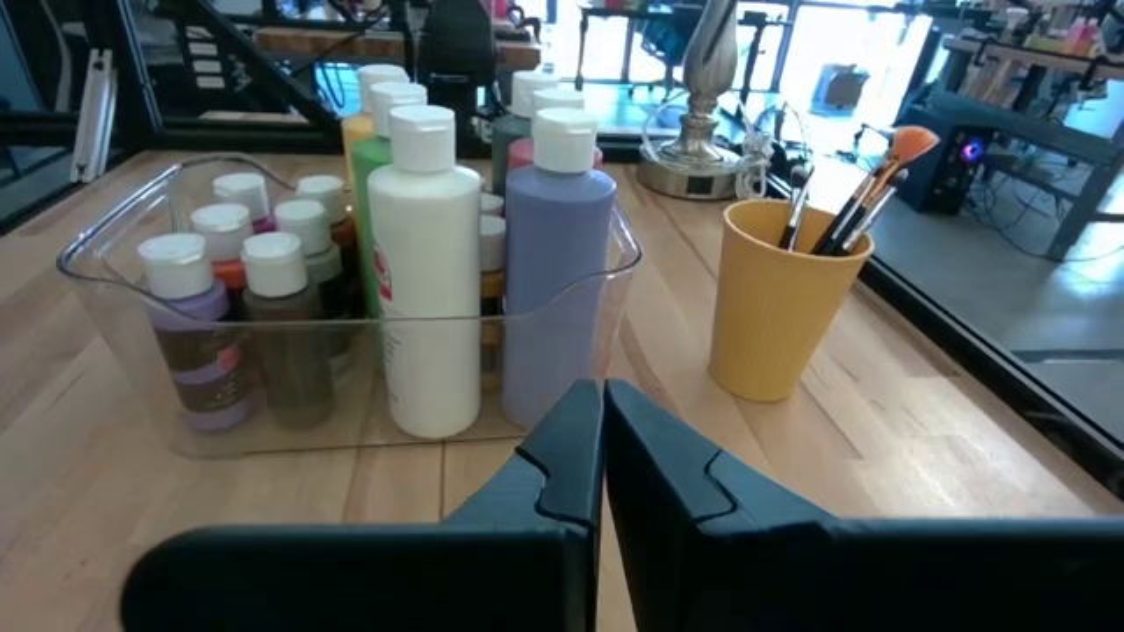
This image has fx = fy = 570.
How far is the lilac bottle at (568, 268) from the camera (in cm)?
26.4
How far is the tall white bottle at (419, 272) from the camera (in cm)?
25.1
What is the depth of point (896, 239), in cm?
280.9
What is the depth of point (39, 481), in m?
0.27
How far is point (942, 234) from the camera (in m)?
2.92
